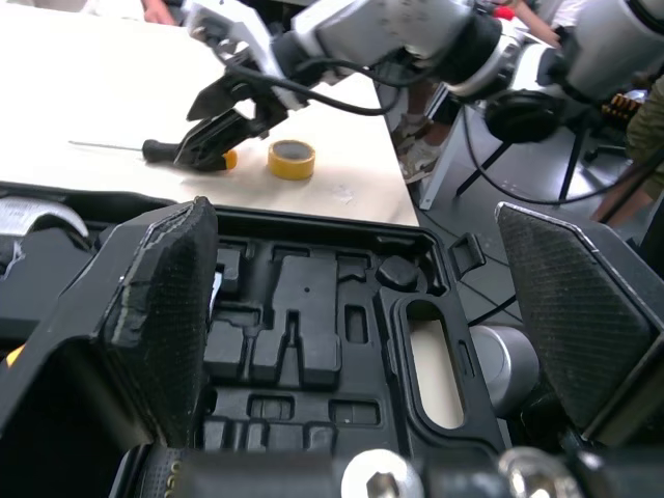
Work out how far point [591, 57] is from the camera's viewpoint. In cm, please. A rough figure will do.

30 centimeters.

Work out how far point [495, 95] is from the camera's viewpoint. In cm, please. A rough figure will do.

33 centimeters.

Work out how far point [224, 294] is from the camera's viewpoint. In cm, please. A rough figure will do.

25 centimeters.

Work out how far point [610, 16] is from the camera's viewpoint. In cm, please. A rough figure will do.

28 centimeters.

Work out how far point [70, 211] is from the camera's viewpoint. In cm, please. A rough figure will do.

27 centimeters.

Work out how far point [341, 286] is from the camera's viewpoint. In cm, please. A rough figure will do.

27 centimeters.

